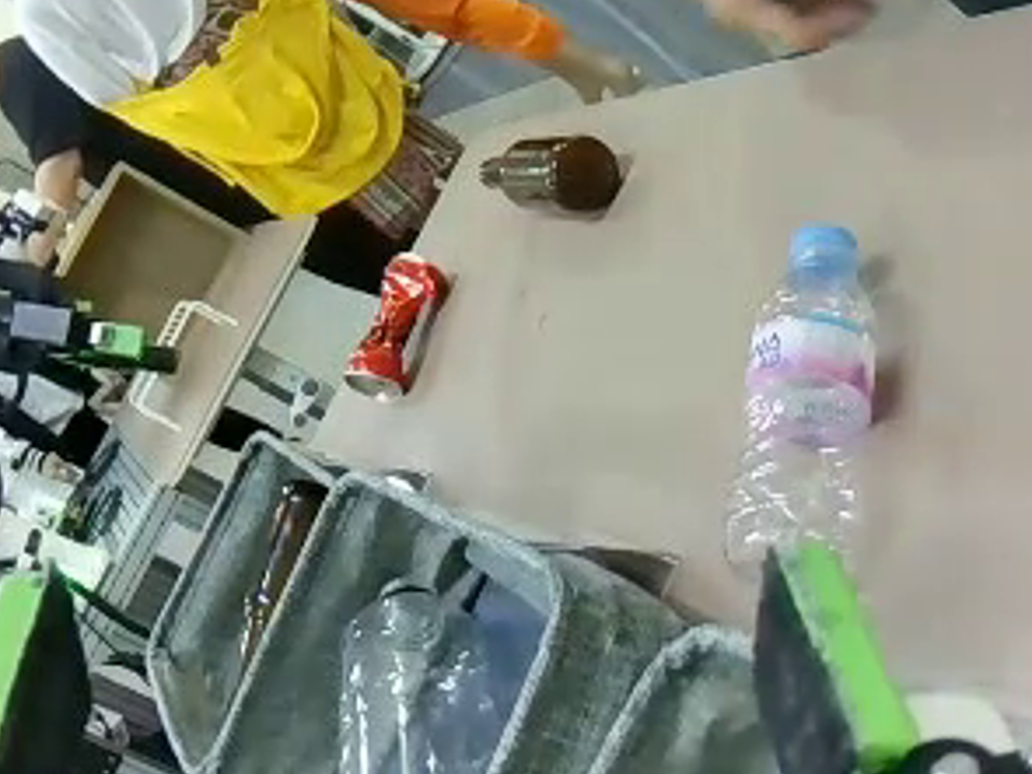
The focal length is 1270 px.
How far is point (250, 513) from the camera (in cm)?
104.3
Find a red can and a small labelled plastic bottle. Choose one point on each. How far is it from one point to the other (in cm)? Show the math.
Red can: at (418, 288), depth ≈ 107.0 cm
Small labelled plastic bottle: at (813, 358), depth ≈ 49.7 cm
Difference across the image ≈ 14.7 cm
Depth difference = 107.0 - 49.7 = 57.3 cm
Distance = √(difference across the image² + depth difference²) = √(14.7² + 57.3²) = 59.2 cm
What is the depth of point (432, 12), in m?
3.069
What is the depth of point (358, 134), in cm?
264.3
